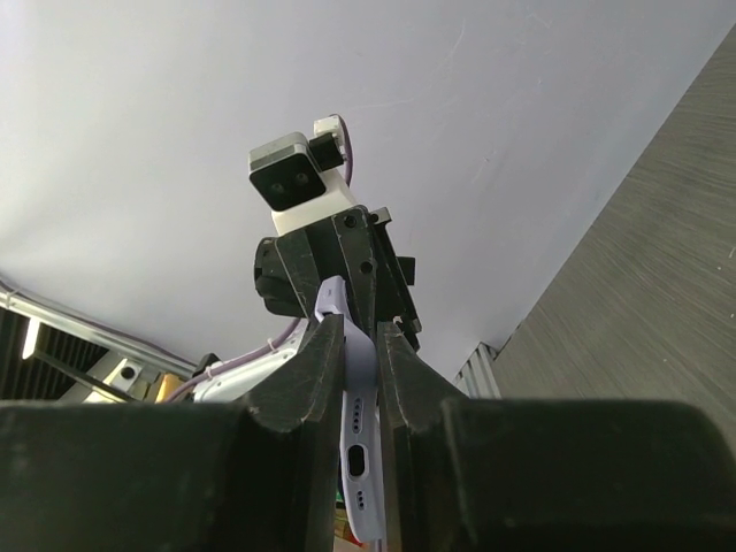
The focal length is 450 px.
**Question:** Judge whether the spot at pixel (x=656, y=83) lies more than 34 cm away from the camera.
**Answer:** Yes

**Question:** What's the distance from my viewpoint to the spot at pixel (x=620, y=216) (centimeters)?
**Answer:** About 60.5 cm

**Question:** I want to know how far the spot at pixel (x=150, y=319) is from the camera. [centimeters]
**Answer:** About 85.6 cm

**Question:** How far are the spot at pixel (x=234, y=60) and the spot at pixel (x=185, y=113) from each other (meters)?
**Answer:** About 0.114 m

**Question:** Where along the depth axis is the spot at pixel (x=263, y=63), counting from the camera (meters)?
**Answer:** About 0.667 m

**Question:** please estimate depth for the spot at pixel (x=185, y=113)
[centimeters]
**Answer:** About 70.0 cm

